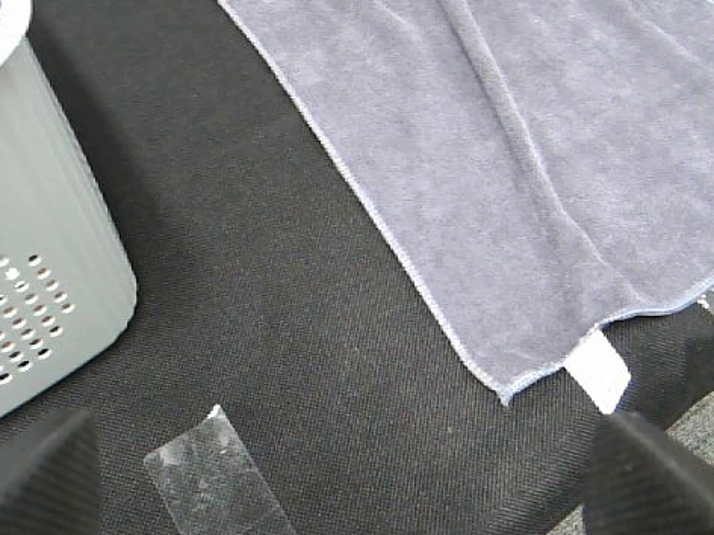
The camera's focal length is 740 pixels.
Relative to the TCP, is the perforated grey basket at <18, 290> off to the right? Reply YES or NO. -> NO
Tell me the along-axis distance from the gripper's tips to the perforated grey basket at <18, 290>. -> Roughly 7.6 inches
